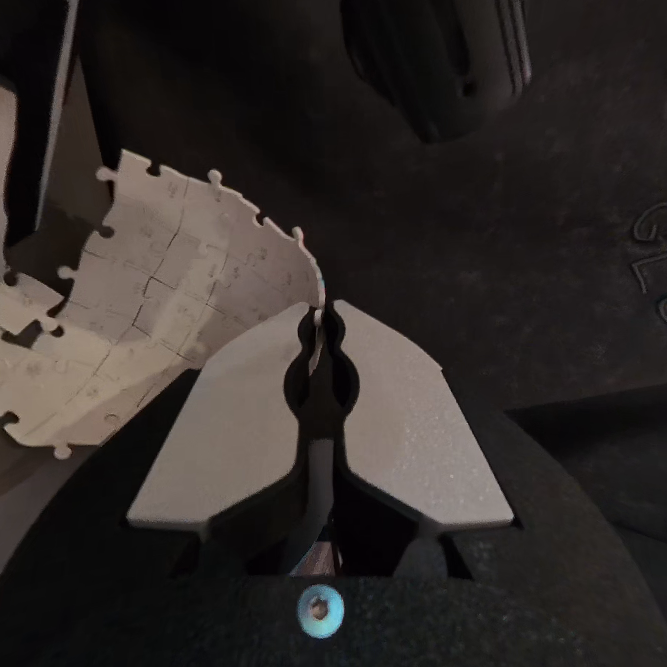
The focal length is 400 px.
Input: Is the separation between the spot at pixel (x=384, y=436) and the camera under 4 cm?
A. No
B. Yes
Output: A
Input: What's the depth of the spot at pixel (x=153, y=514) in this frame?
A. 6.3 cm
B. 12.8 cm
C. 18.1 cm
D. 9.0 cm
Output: A
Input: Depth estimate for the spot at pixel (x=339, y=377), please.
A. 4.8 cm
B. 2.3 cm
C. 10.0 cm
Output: C
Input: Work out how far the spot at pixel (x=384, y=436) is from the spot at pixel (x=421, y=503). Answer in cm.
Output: 1.5 cm
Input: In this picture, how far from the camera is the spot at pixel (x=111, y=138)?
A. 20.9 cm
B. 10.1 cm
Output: A
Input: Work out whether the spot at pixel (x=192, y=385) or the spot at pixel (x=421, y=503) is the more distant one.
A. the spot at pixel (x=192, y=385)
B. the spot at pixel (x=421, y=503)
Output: A
